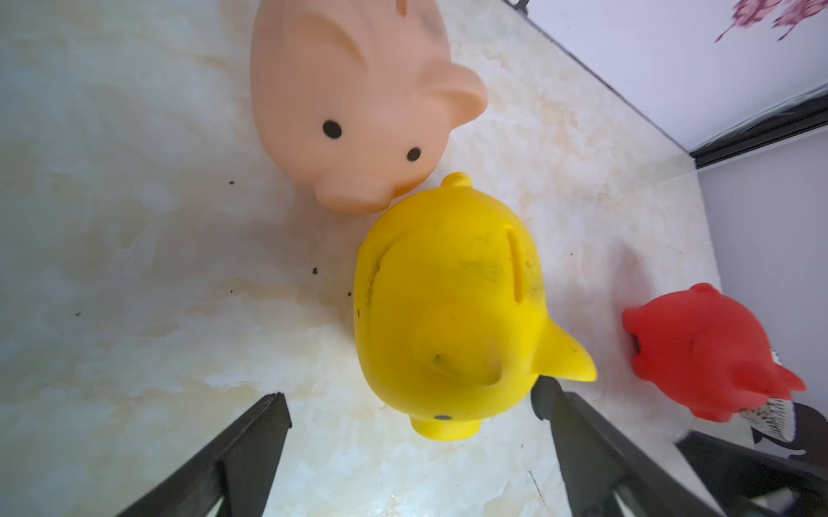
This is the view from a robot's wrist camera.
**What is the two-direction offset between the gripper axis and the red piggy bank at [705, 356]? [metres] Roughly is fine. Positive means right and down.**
[0.27, 0.12]

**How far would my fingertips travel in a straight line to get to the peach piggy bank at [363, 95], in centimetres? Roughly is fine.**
11

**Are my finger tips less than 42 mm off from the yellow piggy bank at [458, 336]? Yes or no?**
yes

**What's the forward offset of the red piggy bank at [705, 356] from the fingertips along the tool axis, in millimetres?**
135

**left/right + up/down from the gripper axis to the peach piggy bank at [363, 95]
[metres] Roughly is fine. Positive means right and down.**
[-0.02, -0.09]

